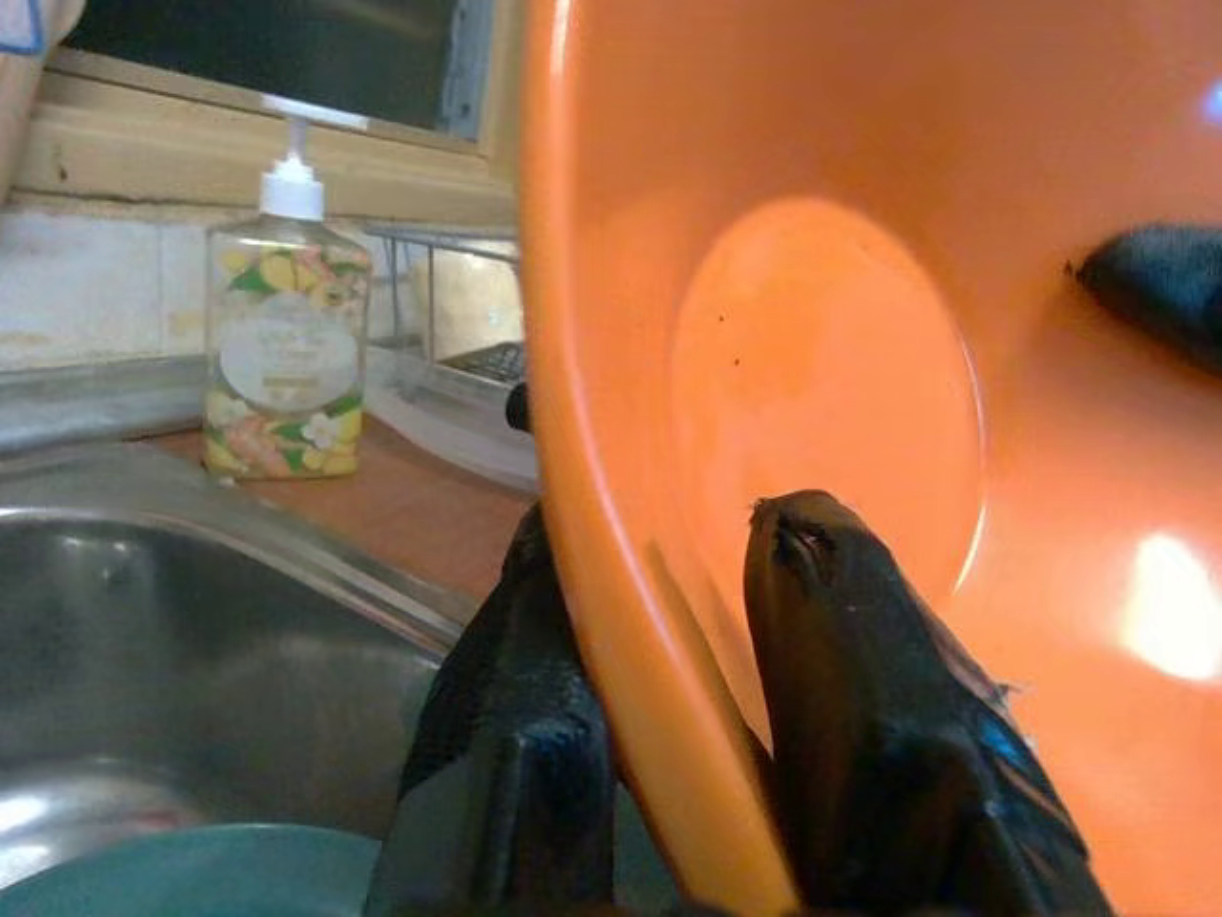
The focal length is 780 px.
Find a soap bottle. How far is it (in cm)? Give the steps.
Pixel: (285, 335)
Edges: (283, 475), (290, 145)
Size in the image = sqrt((290 - 283)^2 + (475 - 145)^2) = 330 px
True size ≈ 16.2 cm
Depth = focal length * true size / size in the image = 780 * 16.2 / 330 = 38.3 cm
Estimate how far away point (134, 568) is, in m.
0.33
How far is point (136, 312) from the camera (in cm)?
43.0
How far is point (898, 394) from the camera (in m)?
0.14
